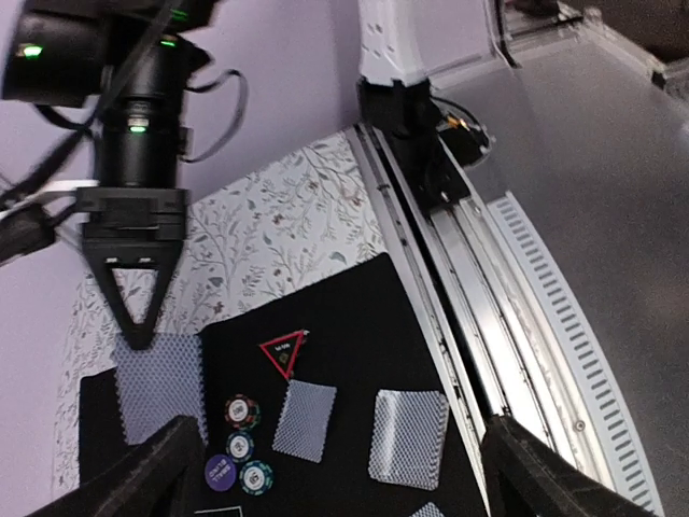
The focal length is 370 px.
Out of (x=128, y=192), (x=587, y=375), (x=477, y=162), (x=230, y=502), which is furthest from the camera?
(x=477, y=162)

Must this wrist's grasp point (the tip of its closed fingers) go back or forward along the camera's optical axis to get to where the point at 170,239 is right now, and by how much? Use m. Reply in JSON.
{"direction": "forward", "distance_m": 0.090}

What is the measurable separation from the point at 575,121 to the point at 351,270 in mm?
403

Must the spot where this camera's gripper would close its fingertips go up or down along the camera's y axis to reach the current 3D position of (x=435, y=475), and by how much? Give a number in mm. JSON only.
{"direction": "down", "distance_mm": 154}

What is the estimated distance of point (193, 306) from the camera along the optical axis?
1.742 feet

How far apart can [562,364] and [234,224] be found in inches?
20.32

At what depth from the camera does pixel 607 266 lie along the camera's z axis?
331 mm

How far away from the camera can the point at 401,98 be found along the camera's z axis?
0.378 metres

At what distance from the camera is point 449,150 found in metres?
0.500

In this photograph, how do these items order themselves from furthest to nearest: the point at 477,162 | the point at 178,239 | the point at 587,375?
the point at 477,162 > the point at 587,375 > the point at 178,239

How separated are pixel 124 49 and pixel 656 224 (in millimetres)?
536

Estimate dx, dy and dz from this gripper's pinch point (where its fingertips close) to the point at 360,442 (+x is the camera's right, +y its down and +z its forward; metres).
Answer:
(0.019, 0.139, 0.247)

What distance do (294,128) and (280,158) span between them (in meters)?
0.078

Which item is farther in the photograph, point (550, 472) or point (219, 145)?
point (219, 145)

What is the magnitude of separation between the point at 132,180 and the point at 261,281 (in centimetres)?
33.4

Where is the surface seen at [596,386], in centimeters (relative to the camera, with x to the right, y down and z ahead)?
(24.5, 12.6, 27.8)

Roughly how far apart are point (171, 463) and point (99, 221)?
5.76 inches

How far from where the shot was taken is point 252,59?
21.82 inches

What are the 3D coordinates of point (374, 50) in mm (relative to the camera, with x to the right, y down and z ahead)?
(37, -226, 364)

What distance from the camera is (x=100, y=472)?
0.421 metres

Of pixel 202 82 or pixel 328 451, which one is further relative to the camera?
pixel 202 82

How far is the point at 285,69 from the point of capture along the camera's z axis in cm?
58.3

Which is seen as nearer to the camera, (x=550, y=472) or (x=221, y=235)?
(x=550, y=472)

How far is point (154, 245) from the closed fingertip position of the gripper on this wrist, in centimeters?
15.6

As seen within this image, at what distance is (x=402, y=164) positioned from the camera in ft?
1.607

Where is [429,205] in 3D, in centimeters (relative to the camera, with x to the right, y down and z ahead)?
(11.4, -6.4, 46.6)

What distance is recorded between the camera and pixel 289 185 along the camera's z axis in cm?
59.5
